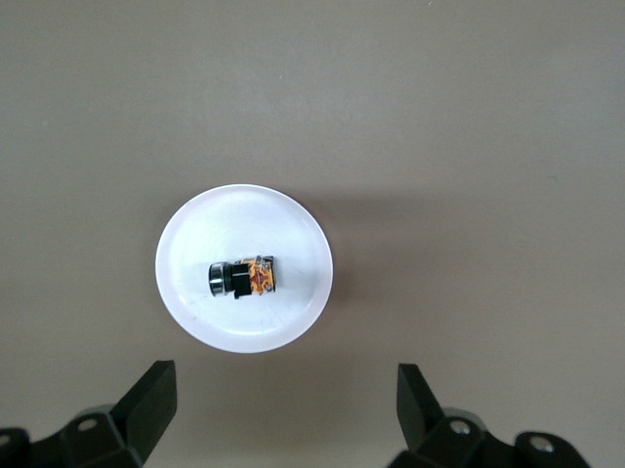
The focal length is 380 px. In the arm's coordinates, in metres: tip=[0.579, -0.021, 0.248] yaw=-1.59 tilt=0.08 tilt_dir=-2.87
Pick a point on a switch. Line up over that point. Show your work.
Switch: at (244, 278)
Where the gripper would land: (297, 247)
Offset right in the image ≈ -0.054 m
Offset up in the image ≈ -0.025 m
Image right, in the arm's axes = (cos(yaw), sin(yaw)) = (cos(-1.59), sin(-1.59)) = (-0.019, -1.000)
Image up, in the arm's axes = (-sin(yaw), cos(yaw)) = (1.000, -0.019)
Move = offset right × image right + offset up × image up = -0.054 × (-0.019, -1.000) + (-0.025) × (1.000, -0.019) = (-0.024, 0.054) m
New position = tip + move = (0.579, -0.021) + (-0.024, 0.054) = (0.555, 0.033) m
Distance to move = √((-0.024)² + 0.054²) = 0.059 m
Already lined up (within 0.02 m)? 0.059 ≥ 0.02, so no
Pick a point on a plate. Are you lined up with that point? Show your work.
Plate: at (283, 222)
Where the gripper would land: (297, 247)
Offset right in the image ≈ -0.015 m
Offset up in the image ≈ 0.028 m
Image right, in the arm's axes = (cos(yaw), sin(yaw)) = (cos(-1.59), sin(-1.59)) = (-0.019, -1.000)
Image up, in the arm's axes = (-sin(yaw), cos(yaw)) = (1.000, -0.019)
Move = offset right × image right + offset up × image up = -0.015 × (-0.019, -1.000) + 0.028 × (1.000, -0.019) = (0.028, 0.014) m
New position = tip + move = (0.579, -0.021) + (0.028, 0.014) = (0.607, -0.007) m
Distance to move = √(0.028² + 0.014²) = 0.031 m
Lined up (within 0.02 m)? 0.031 ≥ 0.02, so no
